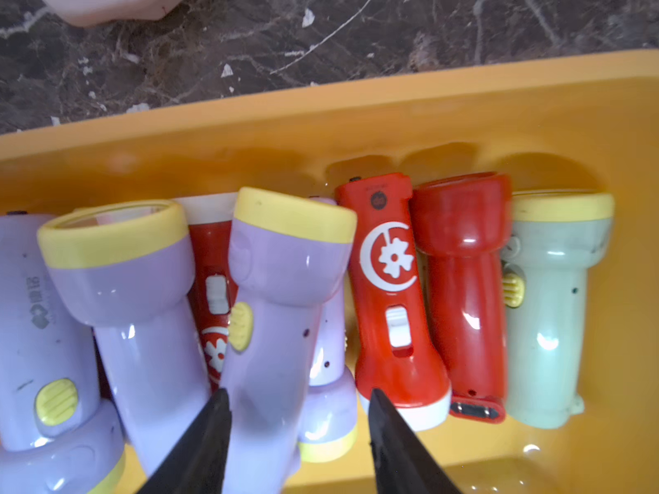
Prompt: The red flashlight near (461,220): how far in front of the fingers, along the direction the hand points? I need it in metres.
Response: About 0.056 metres.

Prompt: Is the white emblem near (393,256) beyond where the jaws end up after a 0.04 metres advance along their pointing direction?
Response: Yes

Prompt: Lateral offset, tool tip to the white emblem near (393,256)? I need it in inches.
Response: From here, 1.8 inches to the right.

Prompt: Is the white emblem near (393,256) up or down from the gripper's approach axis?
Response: In gripper coordinates, the vertical direction toward the white emblem near (393,256) is up.

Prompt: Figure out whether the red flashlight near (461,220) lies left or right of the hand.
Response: Right, no doubt.

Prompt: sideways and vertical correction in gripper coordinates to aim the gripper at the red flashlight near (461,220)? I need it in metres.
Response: It's 0.075 metres to the right and 0.040 metres up.

